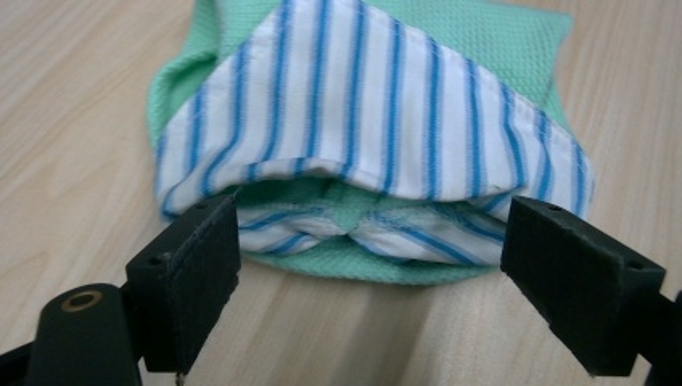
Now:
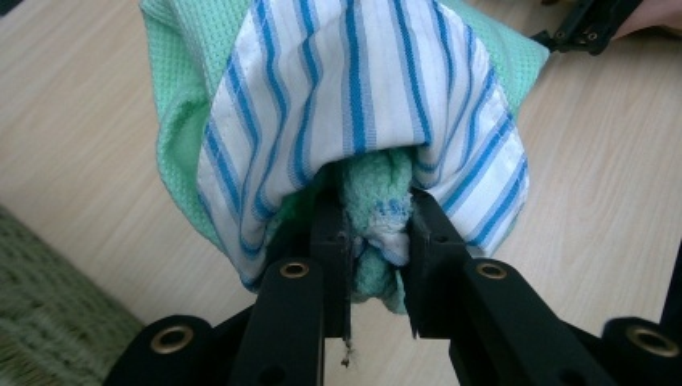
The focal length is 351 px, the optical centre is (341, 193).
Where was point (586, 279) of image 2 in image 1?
hidden
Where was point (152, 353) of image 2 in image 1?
on the gripper
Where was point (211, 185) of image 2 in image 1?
moved
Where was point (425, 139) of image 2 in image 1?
moved
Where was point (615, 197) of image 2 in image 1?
[596, 100]
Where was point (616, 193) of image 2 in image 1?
[598, 96]
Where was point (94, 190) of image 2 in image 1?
out of view
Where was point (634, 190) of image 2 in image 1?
[623, 89]
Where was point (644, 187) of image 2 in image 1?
[637, 83]
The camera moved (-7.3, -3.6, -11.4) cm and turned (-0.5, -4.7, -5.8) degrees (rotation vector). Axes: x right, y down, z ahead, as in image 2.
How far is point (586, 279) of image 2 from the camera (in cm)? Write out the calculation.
Match in image 1: hidden, so can't triangulate
Estimated depth ≈ 25.1 cm
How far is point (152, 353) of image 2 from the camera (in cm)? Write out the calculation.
Match in image 1: it moves with the camera, so can't triangulate
Estimated depth ≈ 5.4 cm
